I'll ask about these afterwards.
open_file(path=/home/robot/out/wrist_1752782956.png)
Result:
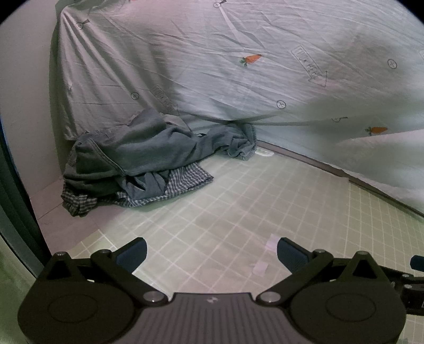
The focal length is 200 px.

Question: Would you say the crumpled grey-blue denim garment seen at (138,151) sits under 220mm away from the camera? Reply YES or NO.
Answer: NO

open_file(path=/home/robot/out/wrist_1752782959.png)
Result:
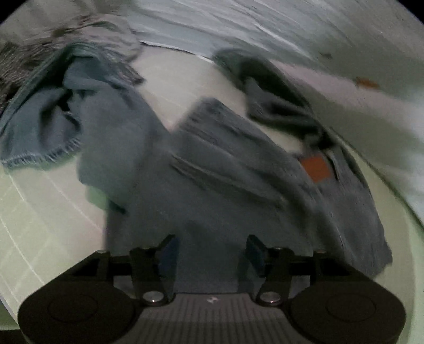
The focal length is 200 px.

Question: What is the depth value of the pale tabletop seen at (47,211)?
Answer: I'd estimate 184mm.

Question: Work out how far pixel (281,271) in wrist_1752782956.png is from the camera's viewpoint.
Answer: About 302mm.

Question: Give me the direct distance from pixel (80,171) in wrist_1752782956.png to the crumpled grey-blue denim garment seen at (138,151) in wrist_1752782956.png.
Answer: My estimate is 152mm.

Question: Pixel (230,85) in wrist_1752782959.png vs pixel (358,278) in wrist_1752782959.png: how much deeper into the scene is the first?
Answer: Estimated 372mm.

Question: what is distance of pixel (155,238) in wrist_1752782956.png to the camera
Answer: I'd say 367mm.

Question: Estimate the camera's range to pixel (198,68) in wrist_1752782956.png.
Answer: 566mm, roughly.

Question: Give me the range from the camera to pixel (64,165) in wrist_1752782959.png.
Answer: Close to 222mm.

